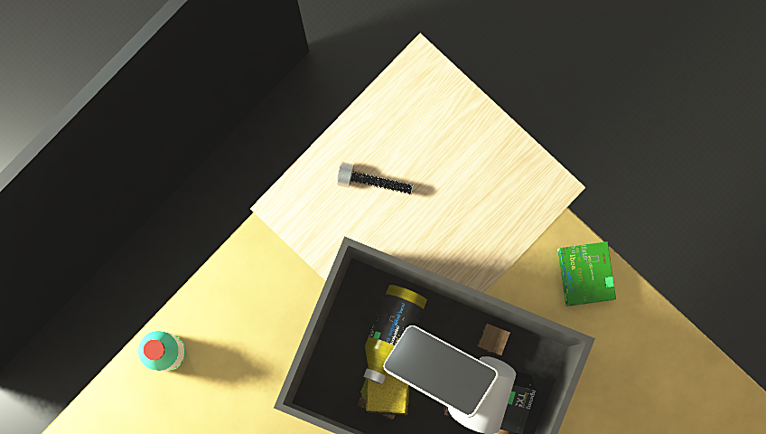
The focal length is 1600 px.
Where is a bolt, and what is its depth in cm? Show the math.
Location: (351, 176)
Edge pixels: (338, 173), (412, 189)
Apparent span = √((412 - 338)² + (189 - 173)²) = 76 px
True span ≈ 11.7 cm
Depth = focal length · true span / apparent span = 1600 · 11.7 / 76 = 246.3 cm
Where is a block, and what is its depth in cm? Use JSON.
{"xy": [493, 339], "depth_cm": 242.5}
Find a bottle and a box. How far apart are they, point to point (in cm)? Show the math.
Bottle: at (390, 328), depth ≈ 231.6 cm
Box: at (586, 274), depth ≈ 244.6 cm
Offset in the image plane ≈ 30.9 cm
Depth offset = 244.6 - 231.6 = 13.0 cm
Total distance = √(offset in the image plane² + depth offset²) = √(30.9² + 13.0²) = 33.5 cm
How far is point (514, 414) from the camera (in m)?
2.337
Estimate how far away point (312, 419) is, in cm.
223.4
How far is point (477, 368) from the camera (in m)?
2.243
